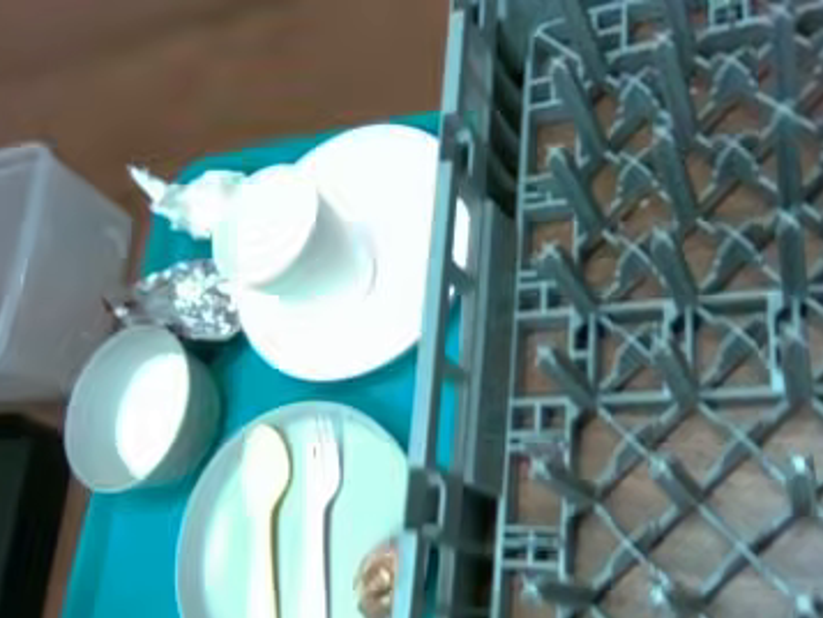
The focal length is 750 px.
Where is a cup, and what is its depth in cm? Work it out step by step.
Position in the image: (144, 404)
Edges: (141, 326), (141, 485)
Size in the image = 485 - 326 = 159 px
Real size ≈ 11.5 cm
Distance = focal length × real size / size in the image = 750 × 11.5 / 159 = 54.2 cm
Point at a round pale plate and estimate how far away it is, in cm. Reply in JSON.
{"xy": [374, 462], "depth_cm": 46.4}
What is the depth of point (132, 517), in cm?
54.8
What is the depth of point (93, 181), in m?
0.691
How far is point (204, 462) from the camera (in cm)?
53.0
